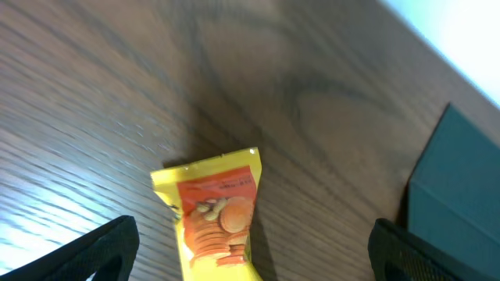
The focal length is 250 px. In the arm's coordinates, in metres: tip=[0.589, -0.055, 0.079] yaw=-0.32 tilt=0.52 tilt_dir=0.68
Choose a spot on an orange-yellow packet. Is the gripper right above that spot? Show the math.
Orange-yellow packet: pixel (207, 187)
Spot straight below the gripper: (221, 195)
Offset right in the image ≈ -0.009 m
Offset up in the image ≈ 0.004 m
Image right, in the arm's axes = (cos(yaw), sin(yaw)) = (cos(-0.32), sin(-0.32)) = (0.949, -0.315)
Image up, in the arm's axes = (-sin(yaw), cos(yaw)) = (0.315, 0.949)
Move = offset right * image right + offset up * image up = -0.009 * (0.949, -0.315) + 0.004 * (0.315, 0.949) = (-0.007, 0.007) m
New position = tip + move = (0.589, -0.055) + (-0.007, 0.007) = (0.582, -0.048) m
Distance to move = sqrt((-0.007)^2 + 0.007^2) = 0.010 m
Lined up (within 0.02 m)? 0.010 < 0.02, so yes
